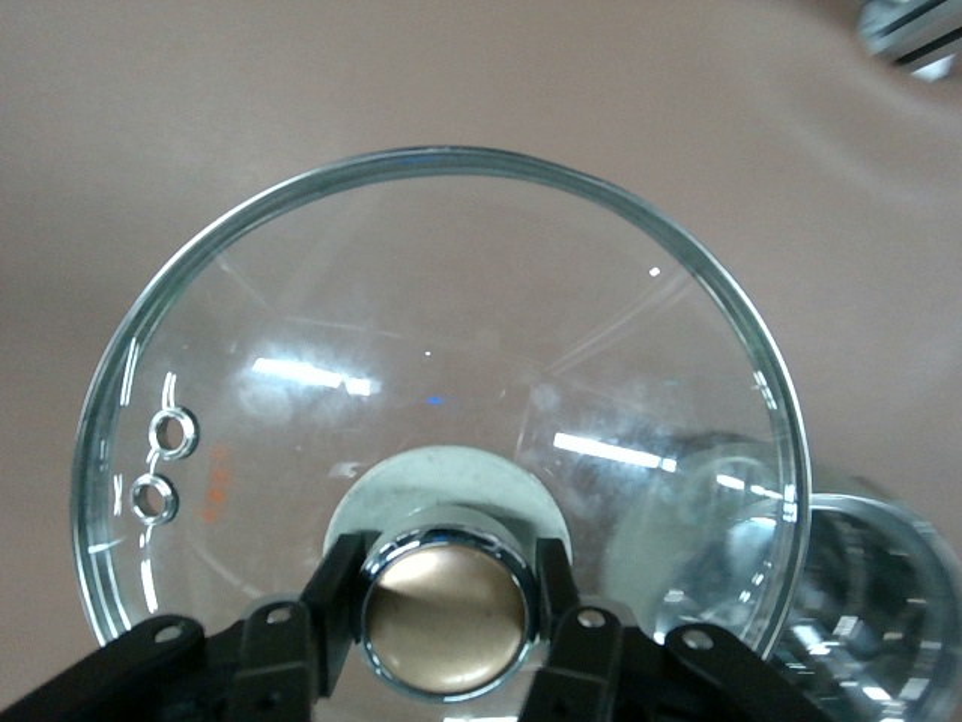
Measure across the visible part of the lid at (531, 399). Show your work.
Actual size ≈ 22.1 cm
Endpoints: (91, 391), (796, 404)
Apparent size = √((796 − 91)² + (404 − 391)²) = 705 px
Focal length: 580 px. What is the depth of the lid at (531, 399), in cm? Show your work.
Distance from the camera = focal length × actual size / apparent size = 580 × 22.1 / 705 = 18.2 cm
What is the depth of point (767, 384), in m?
0.18
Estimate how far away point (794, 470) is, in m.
0.19
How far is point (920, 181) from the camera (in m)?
0.51
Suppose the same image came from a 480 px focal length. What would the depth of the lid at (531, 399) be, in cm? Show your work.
Distance from the camera = focal length × actual size / apparent size = 480 × 22.1 / 705 = 15.0 cm
